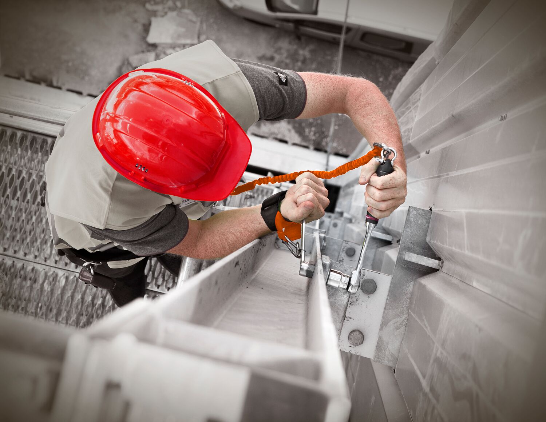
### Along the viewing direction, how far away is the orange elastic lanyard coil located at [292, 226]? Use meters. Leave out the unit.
1.082

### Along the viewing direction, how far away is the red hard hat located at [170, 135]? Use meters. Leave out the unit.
0.929

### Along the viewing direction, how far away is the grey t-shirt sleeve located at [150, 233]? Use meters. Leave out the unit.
1.058

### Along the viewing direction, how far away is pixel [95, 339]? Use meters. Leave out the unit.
0.486

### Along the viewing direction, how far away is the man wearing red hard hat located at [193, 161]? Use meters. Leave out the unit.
0.973

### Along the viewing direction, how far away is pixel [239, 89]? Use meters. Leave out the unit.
1.099

